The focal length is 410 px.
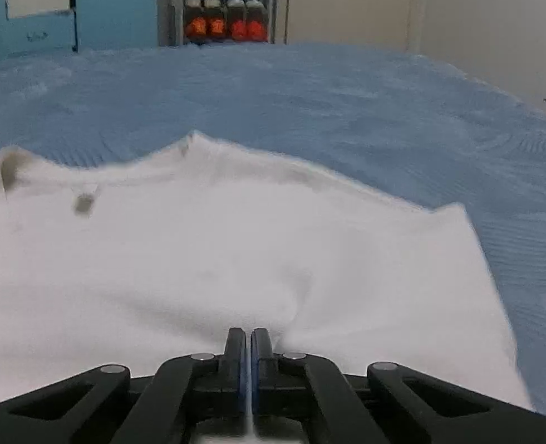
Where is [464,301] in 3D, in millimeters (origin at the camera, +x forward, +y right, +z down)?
(182, 92, 37)

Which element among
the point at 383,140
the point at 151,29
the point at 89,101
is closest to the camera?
the point at 383,140

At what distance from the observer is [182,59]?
770mm

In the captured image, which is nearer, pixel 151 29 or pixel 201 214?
pixel 201 214

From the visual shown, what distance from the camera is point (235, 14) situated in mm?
2005

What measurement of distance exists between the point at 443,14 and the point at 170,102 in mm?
2066

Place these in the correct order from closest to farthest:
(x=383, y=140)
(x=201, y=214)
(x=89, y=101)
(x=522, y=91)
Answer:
(x=201, y=214) → (x=383, y=140) → (x=89, y=101) → (x=522, y=91)

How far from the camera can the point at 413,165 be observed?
0.335 metres

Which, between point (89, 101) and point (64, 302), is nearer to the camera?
point (64, 302)

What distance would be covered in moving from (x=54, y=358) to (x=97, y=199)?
153 millimetres

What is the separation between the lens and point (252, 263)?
190 millimetres

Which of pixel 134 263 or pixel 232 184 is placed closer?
pixel 134 263

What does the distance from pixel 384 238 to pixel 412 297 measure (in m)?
0.049

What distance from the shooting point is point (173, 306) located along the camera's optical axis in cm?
15.9

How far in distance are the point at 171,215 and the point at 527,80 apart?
173.1cm

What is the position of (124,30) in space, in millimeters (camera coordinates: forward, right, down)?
(1678, -664, -885)

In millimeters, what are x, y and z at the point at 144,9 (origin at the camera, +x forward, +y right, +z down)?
(1651, -569, -972)

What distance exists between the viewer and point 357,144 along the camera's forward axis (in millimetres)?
374

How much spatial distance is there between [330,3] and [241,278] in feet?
7.864

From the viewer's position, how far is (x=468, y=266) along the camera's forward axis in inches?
8.04

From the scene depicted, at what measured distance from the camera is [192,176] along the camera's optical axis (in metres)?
0.286

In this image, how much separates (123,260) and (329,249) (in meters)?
0.104

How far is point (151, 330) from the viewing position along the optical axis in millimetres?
148
